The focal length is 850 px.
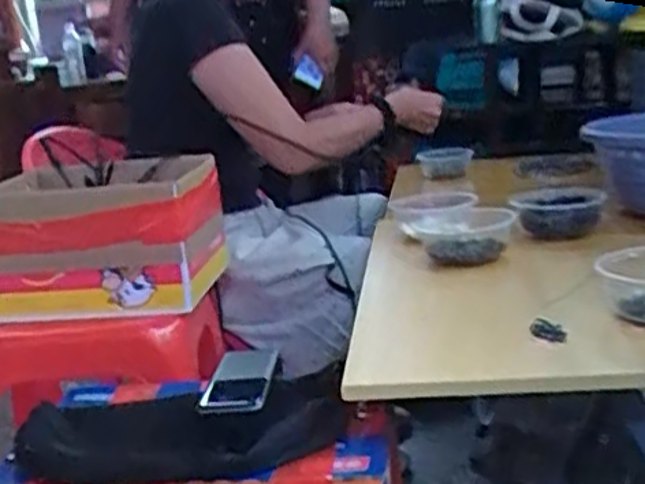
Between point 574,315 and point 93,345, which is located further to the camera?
point 93,345

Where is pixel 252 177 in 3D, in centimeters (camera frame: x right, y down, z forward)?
(-12.2, -11.2, 145.9)

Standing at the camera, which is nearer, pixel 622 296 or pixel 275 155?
pixel 622 296

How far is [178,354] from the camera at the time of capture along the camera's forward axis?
1.081m

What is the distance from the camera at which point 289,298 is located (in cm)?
133.3

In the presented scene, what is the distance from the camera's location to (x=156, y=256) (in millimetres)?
1070

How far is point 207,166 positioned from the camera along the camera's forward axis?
1.236 m

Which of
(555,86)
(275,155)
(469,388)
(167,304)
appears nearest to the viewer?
(469,388)

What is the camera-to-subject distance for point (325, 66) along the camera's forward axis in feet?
6.072

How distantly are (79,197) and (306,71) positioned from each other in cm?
88.9

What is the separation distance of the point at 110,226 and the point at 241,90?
0.371m

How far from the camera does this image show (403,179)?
1.478 metres

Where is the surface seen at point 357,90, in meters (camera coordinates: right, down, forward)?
(0.111, -0.483, 2.707)

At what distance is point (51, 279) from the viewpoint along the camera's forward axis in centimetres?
108.1

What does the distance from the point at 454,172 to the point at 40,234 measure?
784 millimetres

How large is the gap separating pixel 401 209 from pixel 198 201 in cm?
32.0

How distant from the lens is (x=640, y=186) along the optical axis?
99.3 centimetres

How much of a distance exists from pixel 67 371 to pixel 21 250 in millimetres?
166

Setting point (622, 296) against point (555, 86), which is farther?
point (555, 86)

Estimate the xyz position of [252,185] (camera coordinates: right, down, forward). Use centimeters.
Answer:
(-12.2, -9.8, 146.2)

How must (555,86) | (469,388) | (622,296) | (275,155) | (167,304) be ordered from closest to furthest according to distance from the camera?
(469,388)
(622,296)
(167,304)
(275,155)
(555,86)

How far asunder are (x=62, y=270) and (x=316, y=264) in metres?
0.400

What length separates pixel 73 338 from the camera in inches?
42.65
